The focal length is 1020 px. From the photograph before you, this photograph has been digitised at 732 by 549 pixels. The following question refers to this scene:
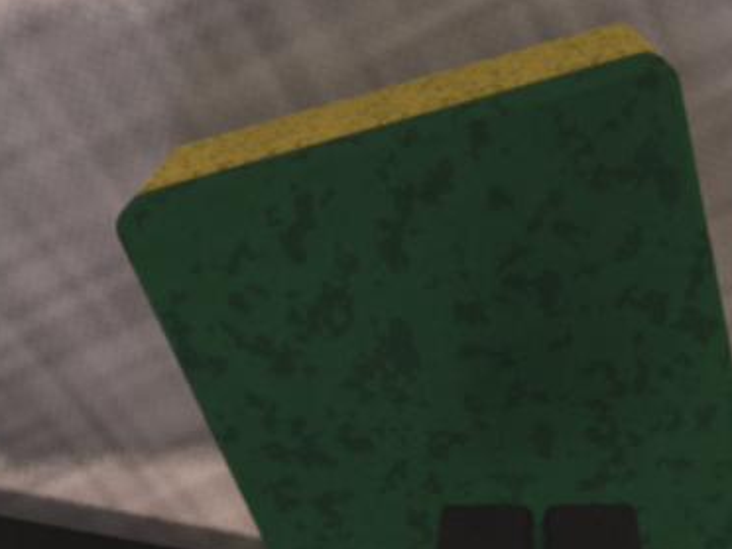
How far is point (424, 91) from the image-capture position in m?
0.119

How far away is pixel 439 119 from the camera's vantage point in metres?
0.105

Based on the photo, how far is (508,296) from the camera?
0.111m

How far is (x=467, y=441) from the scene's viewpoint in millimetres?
119

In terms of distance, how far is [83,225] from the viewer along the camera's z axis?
0.139 metres

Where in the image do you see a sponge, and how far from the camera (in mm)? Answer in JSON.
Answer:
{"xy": [467, 337], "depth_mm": 113}

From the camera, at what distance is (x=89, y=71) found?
131mm
